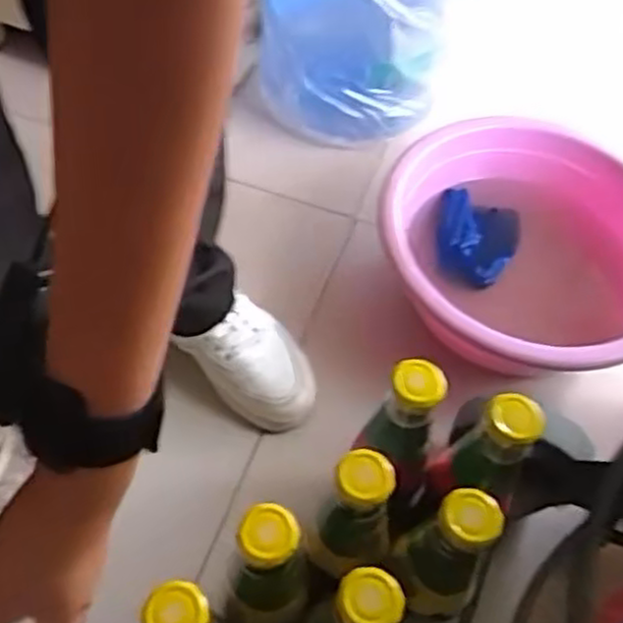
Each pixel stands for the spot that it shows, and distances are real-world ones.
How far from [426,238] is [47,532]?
69.5 cm

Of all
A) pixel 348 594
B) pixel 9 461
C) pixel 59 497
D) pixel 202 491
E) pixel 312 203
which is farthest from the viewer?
pixel 312 203

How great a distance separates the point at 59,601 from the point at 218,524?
0.45m

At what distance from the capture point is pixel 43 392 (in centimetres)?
29.0

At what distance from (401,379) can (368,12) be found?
562 millimetres

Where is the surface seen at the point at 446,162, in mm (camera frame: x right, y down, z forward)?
(167, -184, 930)

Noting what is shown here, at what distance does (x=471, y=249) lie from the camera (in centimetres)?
86.6

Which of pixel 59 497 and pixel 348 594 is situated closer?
pixel 59 497

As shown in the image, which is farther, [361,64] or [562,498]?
[361,64]

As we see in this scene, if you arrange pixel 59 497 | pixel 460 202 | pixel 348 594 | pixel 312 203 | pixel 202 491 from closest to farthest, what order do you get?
1. pixel 59 497
2. pixel 348 594
3. pixel 202 491
4. pixel 460 202
5. pixel 312 203

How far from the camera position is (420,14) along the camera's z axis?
87.0 cm

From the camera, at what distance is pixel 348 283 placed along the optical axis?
102.3 centimetres

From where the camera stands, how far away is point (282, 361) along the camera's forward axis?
79.1 centimetres

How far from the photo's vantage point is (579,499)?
2.274 feet

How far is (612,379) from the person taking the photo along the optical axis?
0.88 m

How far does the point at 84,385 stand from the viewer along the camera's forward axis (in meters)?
0.28

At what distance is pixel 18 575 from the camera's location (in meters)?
0.33

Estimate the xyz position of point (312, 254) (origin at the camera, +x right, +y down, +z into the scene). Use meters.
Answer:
(0.002, -0.081, 1.063)

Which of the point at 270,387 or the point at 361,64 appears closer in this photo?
the point at 270,387

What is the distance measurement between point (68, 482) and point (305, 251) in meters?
0.77

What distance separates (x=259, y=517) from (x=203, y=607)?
0.200 ft

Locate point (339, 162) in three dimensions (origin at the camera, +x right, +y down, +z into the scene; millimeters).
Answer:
(39, -209, 1058)

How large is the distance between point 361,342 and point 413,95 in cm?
33.1
